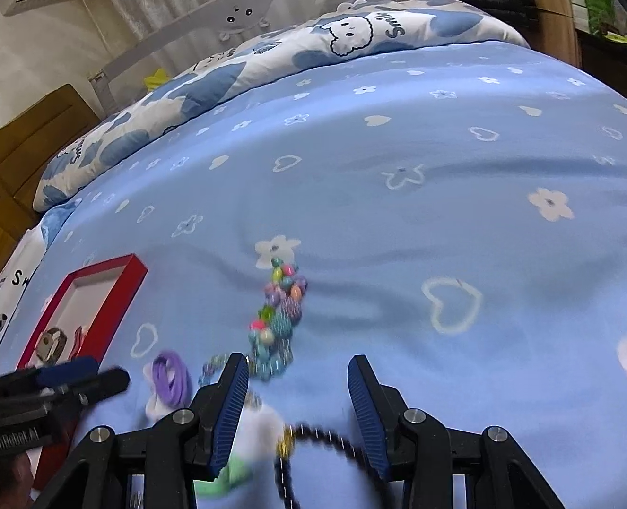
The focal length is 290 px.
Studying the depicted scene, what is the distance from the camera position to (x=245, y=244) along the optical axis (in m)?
0.264

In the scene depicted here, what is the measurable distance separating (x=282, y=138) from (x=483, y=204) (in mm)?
302

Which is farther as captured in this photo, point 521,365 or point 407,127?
point 407,127

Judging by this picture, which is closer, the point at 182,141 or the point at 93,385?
the point at 93,385

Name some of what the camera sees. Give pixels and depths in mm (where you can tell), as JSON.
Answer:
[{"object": "headboard", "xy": [241, 18]}, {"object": "cartoon-print quilt", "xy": [270, 56], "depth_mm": 728}]

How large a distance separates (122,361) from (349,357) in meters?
0.206

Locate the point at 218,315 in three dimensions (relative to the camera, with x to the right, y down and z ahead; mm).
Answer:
(-73, 47, 214)

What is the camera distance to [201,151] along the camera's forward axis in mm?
506

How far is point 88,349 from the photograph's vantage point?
0.676 ft

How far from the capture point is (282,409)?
0.146m

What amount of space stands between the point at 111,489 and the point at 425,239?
0.218m

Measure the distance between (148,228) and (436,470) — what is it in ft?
1.392

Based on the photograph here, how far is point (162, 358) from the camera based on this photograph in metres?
0.183

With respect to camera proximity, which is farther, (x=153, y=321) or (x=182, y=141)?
(x=182, y=141)

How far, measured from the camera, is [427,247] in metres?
0.196

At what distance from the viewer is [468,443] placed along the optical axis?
64mm

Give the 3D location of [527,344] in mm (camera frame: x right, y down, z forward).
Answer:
(121, 45, 124)

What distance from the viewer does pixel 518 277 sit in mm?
154
